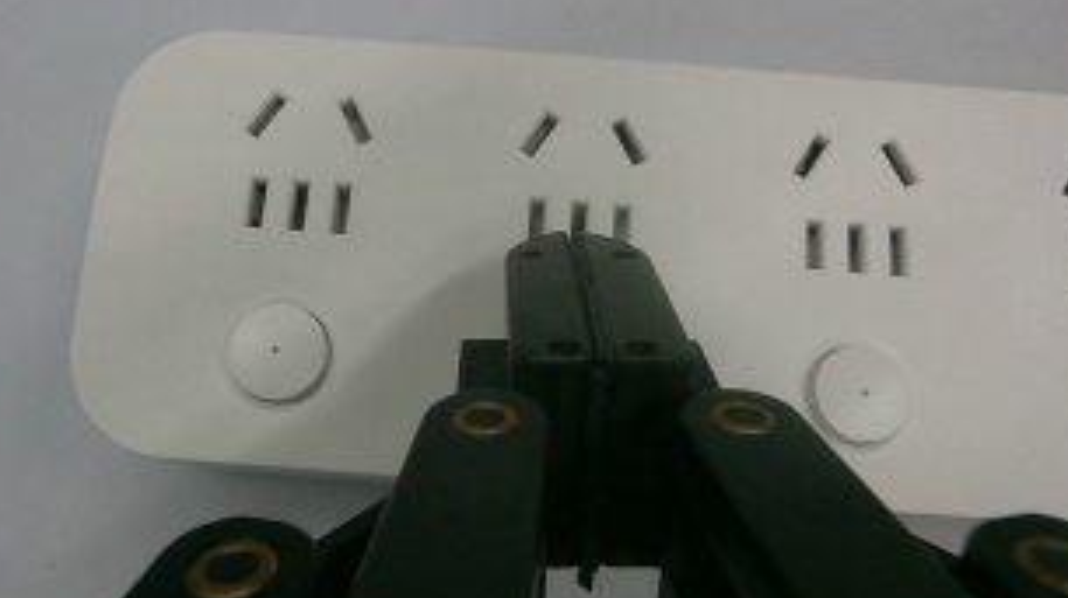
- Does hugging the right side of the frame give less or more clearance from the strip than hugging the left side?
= less
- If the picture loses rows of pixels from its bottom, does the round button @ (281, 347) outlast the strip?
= no
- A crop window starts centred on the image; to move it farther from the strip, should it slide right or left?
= left
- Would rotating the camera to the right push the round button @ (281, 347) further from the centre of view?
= yes
